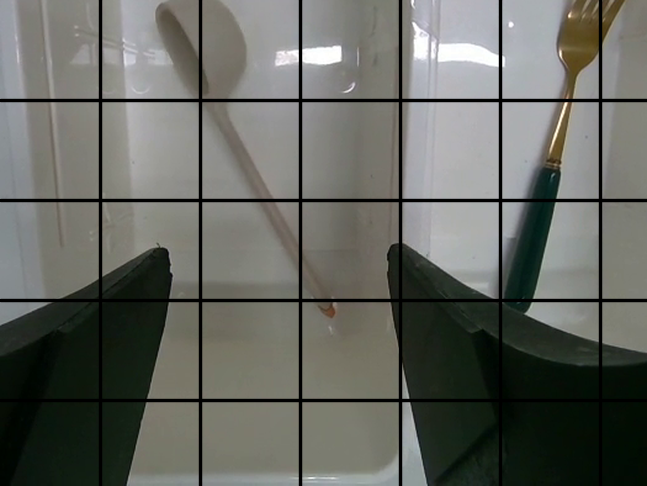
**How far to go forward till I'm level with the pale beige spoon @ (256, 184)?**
That'd be 8.9 cm.

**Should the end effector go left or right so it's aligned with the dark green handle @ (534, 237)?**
The dark green handle @ (534, 237)? right.

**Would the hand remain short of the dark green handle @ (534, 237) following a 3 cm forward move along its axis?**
yes

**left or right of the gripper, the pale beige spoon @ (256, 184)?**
Left, as far as I can tell.

